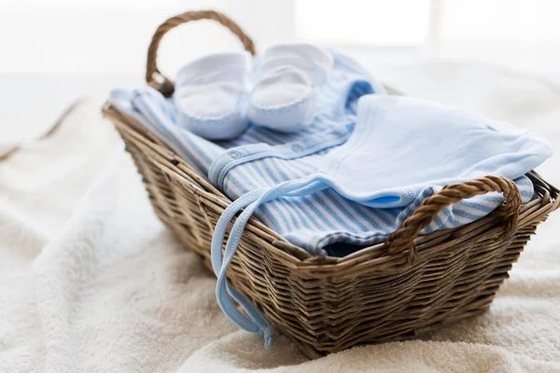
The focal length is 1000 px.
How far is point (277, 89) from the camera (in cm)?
86.0
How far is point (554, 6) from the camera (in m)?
1.087
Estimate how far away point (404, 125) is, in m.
0.794
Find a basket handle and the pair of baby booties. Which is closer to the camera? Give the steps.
Basket handle: at (452, 198), depth: about 64.9 cm
Pair of baby booties: at (251, 89), depth: about 90.5 cm
Compare the depths: 64.9 < 90.5
Closer: basket handle
